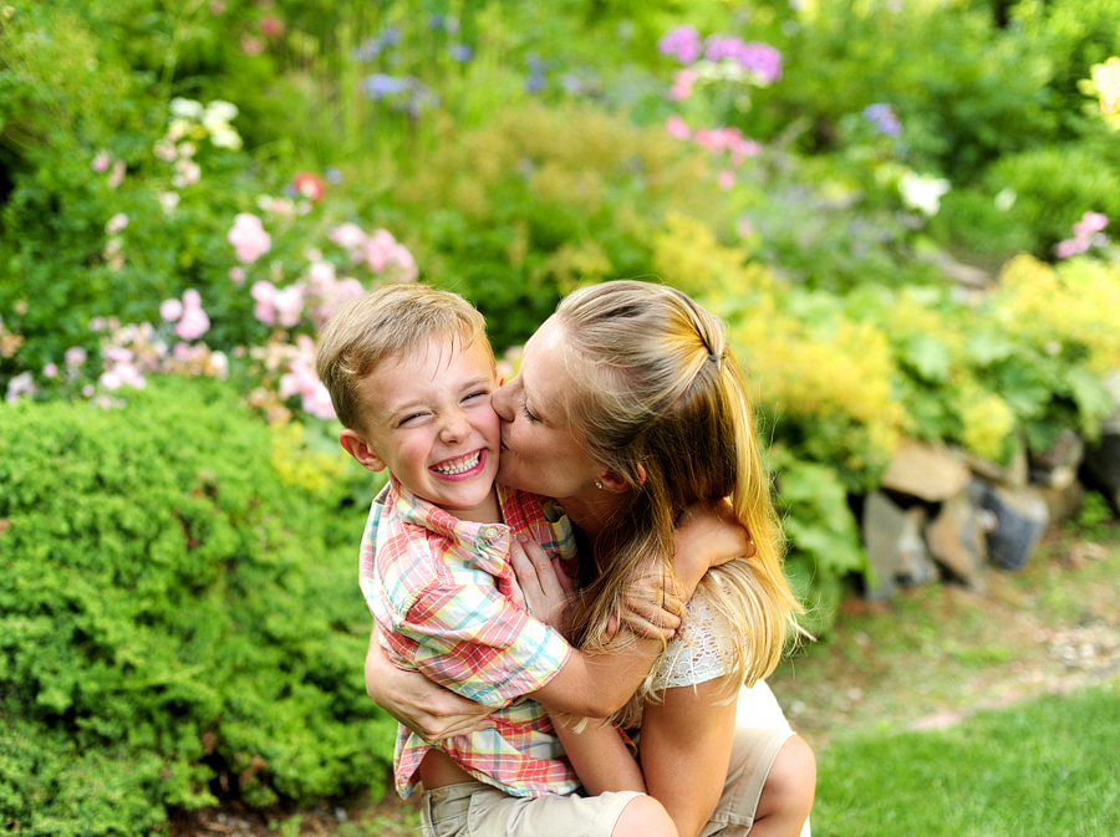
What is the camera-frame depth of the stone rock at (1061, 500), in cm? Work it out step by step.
Edges: (1046, 505), (1084, 491)
Physical size across the line of sight ≈ 23.8 cm
Apparent size = √((1084 - 1046)² + (505 - 491)²) = 40 px
Focal length ≈ 900 px
Depth = focal length × physical size / apparent size = 900 × 23.8 / 40 = 535.5 cm
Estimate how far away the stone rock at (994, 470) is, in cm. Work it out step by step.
Edges: (963, 460), (1026, 453)
Physical size across the line of sight ≈ 34.8 cm
Apparent size = √((1026 - 963)² + (460 - 453)²) = 63 px
Depth = focal length × physical size / apparent size = 900 × 34.8 / 63 = 497.1 cm
